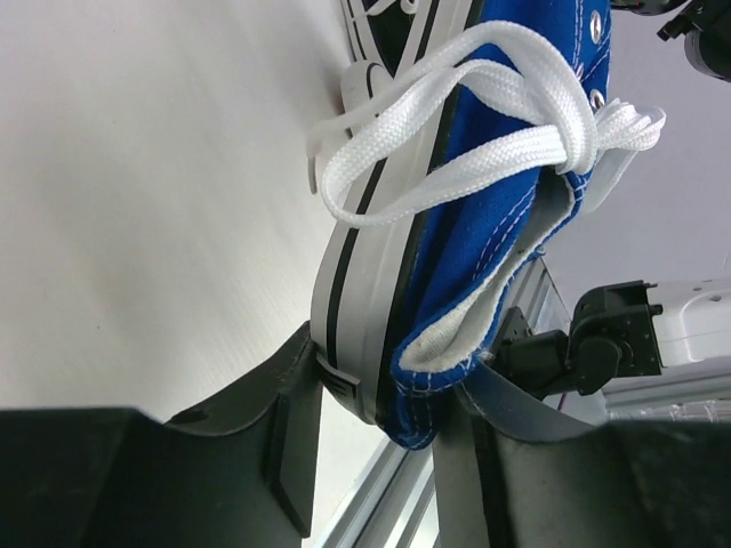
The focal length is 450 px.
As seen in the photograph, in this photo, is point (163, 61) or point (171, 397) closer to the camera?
point (171, 397)

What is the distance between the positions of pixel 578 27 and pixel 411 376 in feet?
0.331

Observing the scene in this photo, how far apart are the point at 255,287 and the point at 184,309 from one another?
4.6 cm

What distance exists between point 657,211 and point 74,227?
0.688m

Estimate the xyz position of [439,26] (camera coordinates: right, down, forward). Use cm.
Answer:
(1.8, -6.6, 11.7)

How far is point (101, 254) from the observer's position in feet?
0.620

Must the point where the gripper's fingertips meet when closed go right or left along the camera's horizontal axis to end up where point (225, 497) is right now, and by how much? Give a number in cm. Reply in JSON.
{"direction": "left", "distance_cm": 2.0}

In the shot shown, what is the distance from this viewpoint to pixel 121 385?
0.589ft

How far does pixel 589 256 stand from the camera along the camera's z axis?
0.690 meters

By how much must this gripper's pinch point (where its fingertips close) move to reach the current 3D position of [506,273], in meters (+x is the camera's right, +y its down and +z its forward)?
(0.032, -0.019, -0.042)

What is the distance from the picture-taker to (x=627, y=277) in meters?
0.674

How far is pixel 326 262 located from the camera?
0.111m

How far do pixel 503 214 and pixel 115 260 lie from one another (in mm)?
169

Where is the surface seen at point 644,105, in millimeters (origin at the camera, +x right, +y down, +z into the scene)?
(360, -223, 580)

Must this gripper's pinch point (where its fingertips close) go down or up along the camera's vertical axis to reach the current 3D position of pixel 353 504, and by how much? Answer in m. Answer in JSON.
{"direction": "down", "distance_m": 0.114}

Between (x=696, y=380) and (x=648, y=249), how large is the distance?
0.234 metres

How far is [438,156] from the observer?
102 millimetres

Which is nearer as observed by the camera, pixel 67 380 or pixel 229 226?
pixel 67 380

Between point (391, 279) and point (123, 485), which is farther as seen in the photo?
point (391, 279)

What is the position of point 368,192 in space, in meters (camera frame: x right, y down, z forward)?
(-0.001, -0.020, 0.107)

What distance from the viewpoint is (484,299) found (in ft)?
0.340

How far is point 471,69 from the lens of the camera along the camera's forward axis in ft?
0.328

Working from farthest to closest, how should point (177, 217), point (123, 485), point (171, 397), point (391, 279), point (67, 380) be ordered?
point (177, 217), point (171, 397), point (67, 380), point (391, 279), point (123, 485)

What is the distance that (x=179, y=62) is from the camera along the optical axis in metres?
0.257

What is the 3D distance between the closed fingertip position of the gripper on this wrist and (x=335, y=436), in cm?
13.8

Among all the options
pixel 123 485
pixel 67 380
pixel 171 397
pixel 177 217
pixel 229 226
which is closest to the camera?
pixel 123 485

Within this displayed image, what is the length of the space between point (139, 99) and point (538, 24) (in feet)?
0.658
